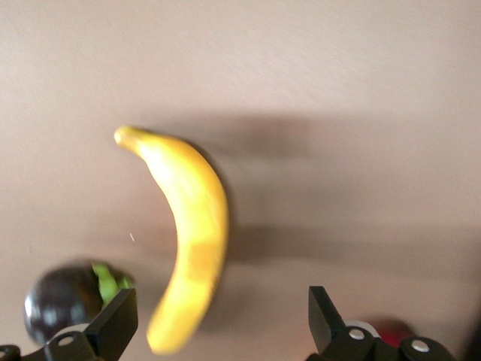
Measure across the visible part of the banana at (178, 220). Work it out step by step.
Physical size ~ 15.6 cm
Endpoints: (165, 135), (196, 329)
Size in pixels = sqrt((196 - 165)**2 + (329 - 135)**2) = 196 px
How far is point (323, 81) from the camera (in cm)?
19.8
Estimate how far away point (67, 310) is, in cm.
21.7
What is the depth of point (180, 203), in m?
0.20
